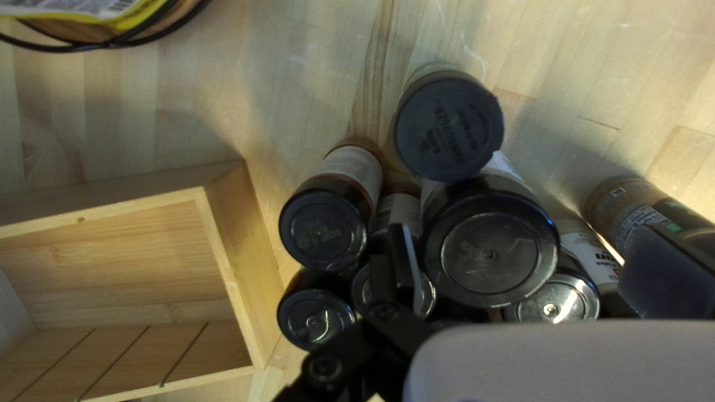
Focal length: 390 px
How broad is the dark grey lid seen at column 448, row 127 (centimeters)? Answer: 4.1 cm
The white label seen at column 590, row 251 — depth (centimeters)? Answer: 23.2 cm
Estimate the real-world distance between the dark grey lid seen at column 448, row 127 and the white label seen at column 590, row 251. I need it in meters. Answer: 0.142 m
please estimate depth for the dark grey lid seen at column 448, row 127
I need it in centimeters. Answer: 15.3 cm
